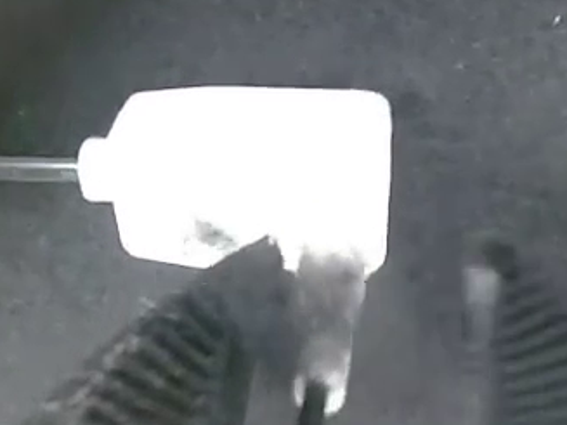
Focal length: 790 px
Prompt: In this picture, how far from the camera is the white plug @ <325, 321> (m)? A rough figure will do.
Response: 0.13 m

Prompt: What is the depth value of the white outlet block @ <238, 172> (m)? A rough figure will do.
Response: 0.13 m

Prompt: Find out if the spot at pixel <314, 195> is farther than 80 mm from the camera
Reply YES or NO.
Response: YES

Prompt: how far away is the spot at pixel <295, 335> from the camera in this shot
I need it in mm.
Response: 127 mm

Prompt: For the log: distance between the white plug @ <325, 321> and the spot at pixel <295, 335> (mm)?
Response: 5 mm

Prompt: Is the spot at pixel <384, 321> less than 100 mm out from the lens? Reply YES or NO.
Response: NO

